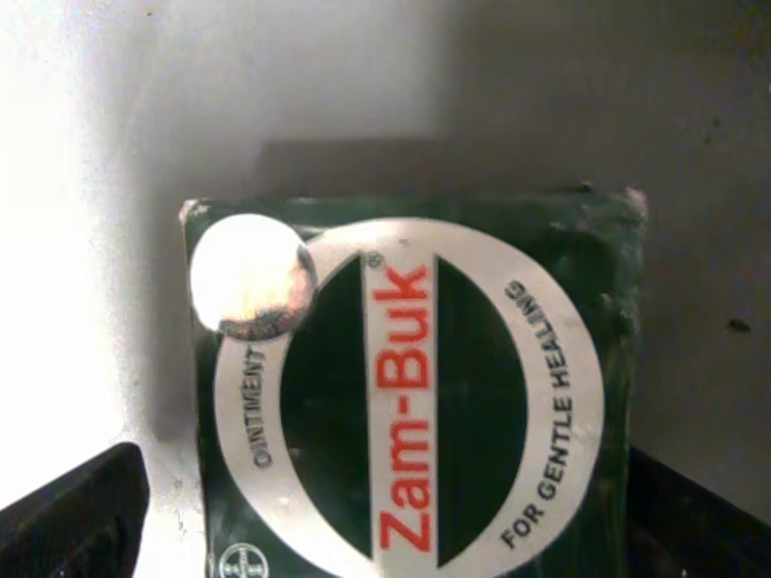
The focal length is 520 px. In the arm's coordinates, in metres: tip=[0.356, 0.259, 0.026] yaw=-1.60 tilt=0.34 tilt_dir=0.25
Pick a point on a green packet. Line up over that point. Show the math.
Green packet: at (415, 321)
Going straight down, the gripper lands at: (361, 474)
Offset right in the picture ≈ 0.009 m
Offset up in the picture ≈ 0.032 m
Picture right, in the arm's axes = (cos(yaw), sin(yaw)) = (cos(-1.60), sin(-1.60)) = (-0.029, -1.000)
Picture up, in the arm's axes = (-sin(yaw), cos(yaw)) = (1.000, -0.029)
Move = offset right × picture right + offset up × picture up = 0.009 × (-0.029, -1.000) + 0.032 × (1.000, -0.029) = (0.032, -0.010) m
Target = tip + move = (0.356, 0.259) + (0.032, -0.010) = (0.388, 0.249) m
Length of the move = √(0.032² + (-0.010)²) = 0.034 m
Lined up to begin with (within 0.02 m)? 0.034 ≥ 0.02, so no
